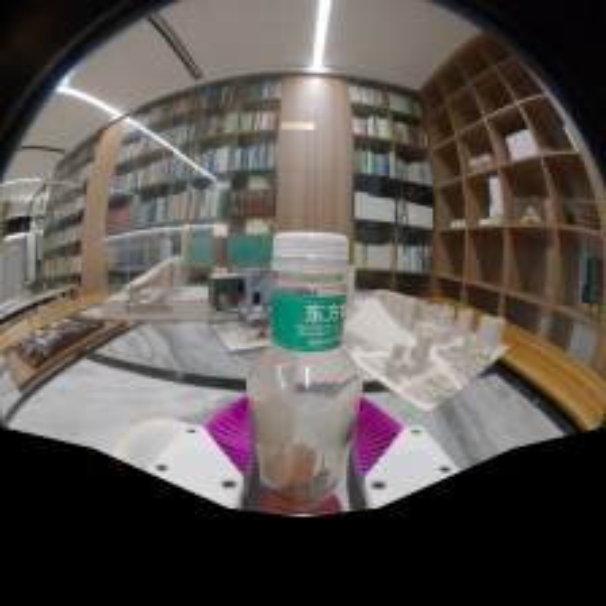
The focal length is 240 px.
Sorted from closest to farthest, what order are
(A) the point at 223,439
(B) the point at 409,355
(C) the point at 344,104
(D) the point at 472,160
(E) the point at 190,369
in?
(A) the point at 223,439 → (E) the point at 190,369 → (B) the point at 409,355 → (D) the point at 472,160 → (C) the point at 344,104

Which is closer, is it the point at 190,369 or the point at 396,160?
the point at 190,369

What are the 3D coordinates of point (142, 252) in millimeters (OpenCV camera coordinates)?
(-1848, -564, 2203)

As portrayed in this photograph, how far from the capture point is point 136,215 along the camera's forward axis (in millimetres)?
2107

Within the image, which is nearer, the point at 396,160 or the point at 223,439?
the point at 223,439

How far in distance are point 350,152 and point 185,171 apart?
5.810 feet

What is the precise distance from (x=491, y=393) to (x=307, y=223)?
2092 millimetres

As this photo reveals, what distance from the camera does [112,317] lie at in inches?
29.77

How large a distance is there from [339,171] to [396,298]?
170.9cm

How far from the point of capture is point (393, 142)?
2014mm

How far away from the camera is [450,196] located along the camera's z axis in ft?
6.825

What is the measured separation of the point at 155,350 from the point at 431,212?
269.6cm

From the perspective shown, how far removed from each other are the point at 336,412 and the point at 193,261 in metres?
2.489

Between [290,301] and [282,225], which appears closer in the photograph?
[290,301]

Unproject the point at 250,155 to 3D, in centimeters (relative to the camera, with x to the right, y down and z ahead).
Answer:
(-54.7, -151.0, 205.4)

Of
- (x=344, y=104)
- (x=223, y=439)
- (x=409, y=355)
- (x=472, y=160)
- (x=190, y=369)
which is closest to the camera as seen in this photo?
(x=223, y=439)

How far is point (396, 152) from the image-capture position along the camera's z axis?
2.273 m

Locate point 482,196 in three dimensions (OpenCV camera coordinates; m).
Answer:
(1.745, -1.031, 1.598)

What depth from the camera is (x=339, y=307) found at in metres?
0.109

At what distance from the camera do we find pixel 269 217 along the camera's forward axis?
7.325 feet

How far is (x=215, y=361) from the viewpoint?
552 mm

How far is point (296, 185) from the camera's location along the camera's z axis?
2.112m

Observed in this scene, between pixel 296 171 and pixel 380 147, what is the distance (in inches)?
42.90
